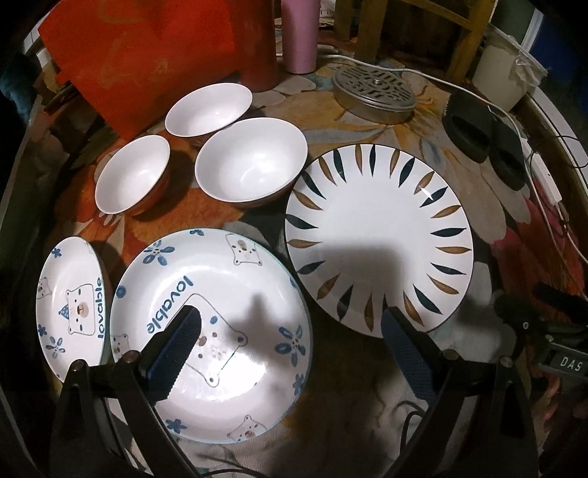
- Range to the spot at (431, 295)? Answer in centimeters. Answer in a sentence.
- The camera's distance to the spot at (431, 295) comes out to 18.6 centimeters.
- Estimate the distance between the camera and the spot at (191, 136). Answer in centimeters. Answer in a sentence.
- The camera sees the spot at (191, 136) at a depth of 20.6 centimeters.
- Is the spot at (385, 380) or the spot at (209, 118) the nearer one? Answer in a sentence.
- Weighing the spot at (385, 380) against the spot at (209, 118) for camera distance, the nearer is the spot at (385, 380).
- Do you think the spot at (190, 293) or the spot at (204, 102) is closer to the camera? Answer in a sentence.
- Weighing the spot at (190, 293) against the spot at (204, 102) for camera distance, the nearer is the spot at (190, 293).
- Give me the direct distance from the spot at (385, 380) to the spot at (191, 136). Answer in centimeters. Answer in a sentence.
- The vector from the spot at (385, 380) to the spot at (191, 136) has a length of 31.5 centimeters.
- Report the point-to-point distance between the spot at (190, 293) and the spot at (133, 330). Answer in centimeters. Answer in a sentence.
- A string stretched from the spot at (190, 293) to the spot at (133, 330) would measure 7.5 centimeters.
